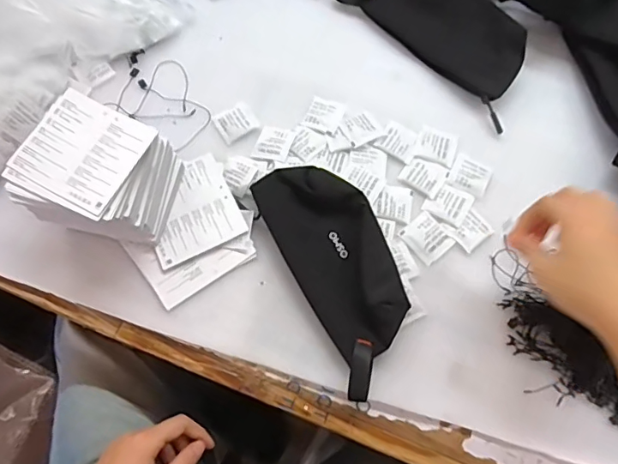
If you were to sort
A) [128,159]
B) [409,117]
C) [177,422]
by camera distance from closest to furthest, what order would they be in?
[128,159] → [177,422] → [409,117]

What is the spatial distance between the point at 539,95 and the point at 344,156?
22.9cm

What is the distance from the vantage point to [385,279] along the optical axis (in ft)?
1.44

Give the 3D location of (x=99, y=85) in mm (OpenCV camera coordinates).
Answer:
(-239, -167, 551)

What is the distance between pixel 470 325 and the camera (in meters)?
0.47

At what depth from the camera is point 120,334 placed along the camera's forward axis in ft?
1.51

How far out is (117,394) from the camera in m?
0.52

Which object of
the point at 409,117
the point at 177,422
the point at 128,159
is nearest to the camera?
the point at 128,159

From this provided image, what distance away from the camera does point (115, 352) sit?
1.722ft

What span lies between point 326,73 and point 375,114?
0.08 metres

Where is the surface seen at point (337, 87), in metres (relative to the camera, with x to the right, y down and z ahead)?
(0.031, -0.162, 0.554)

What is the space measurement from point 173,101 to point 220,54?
8.1 cm

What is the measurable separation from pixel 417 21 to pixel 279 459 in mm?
911

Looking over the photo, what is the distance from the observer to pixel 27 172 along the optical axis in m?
0.41

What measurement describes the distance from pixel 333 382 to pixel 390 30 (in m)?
0.40

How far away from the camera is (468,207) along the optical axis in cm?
50.6

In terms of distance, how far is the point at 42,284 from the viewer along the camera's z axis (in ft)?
1.54

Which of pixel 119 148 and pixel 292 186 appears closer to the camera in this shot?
pixel 119 148

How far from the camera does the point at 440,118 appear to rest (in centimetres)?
54.3

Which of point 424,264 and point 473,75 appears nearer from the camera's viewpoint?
point 424,264

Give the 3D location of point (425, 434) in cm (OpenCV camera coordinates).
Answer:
(10.0, 17.4, 43.8)

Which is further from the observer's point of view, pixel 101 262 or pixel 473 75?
pixel 473 75

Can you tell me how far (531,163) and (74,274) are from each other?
478 mm
